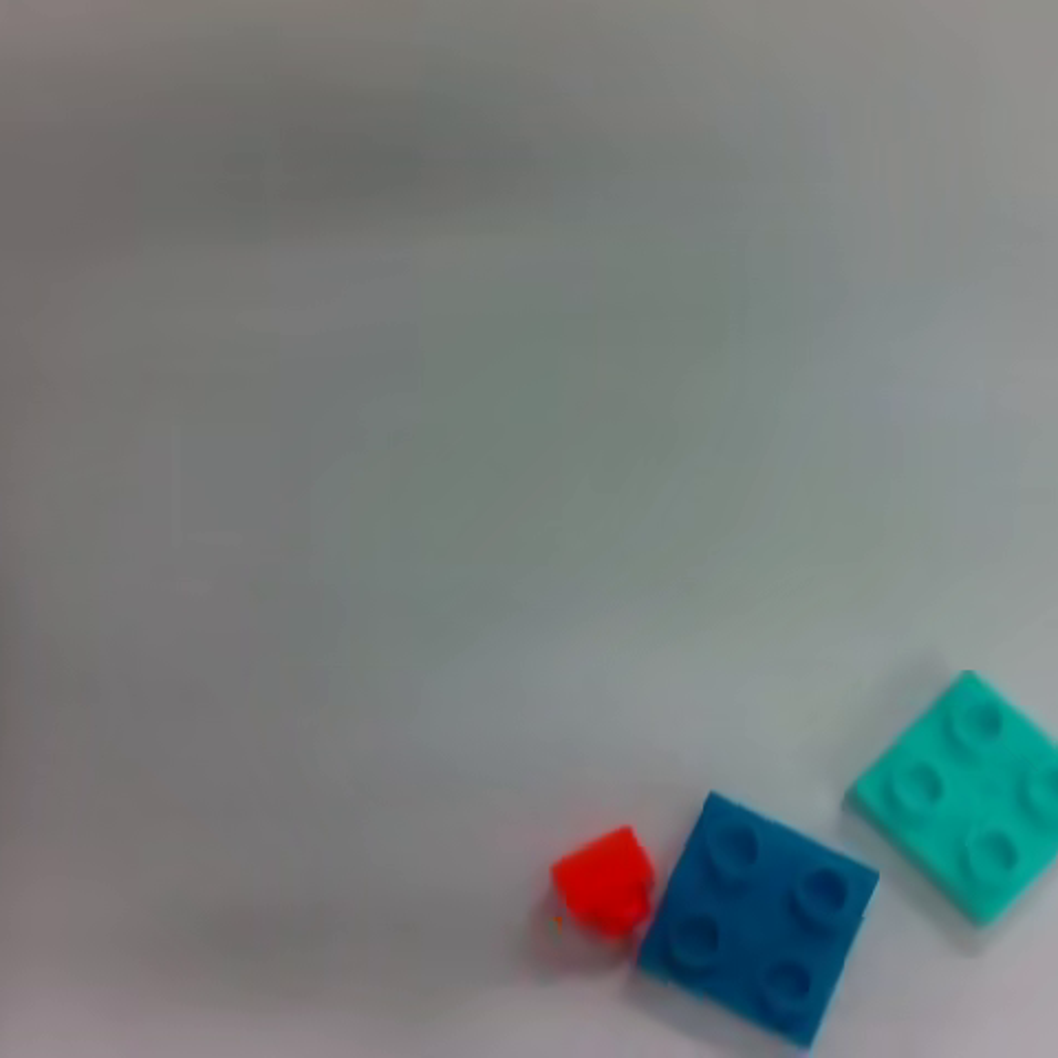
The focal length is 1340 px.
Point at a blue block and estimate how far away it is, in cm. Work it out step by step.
Position in the image: (761, 913)
Edges: (671, 878), (845, 960)
Apparent size = sqrt((845 - 671)^2 + (960 - 878)^2) = 192 px
Actual size: about 3.1 cm
Distance = focal length * actual size / apparent size = 1340 * 3.1 / 192 = 21.6 cm
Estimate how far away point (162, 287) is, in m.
0.292
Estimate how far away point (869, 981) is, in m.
0.230
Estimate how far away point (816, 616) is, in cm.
25.6
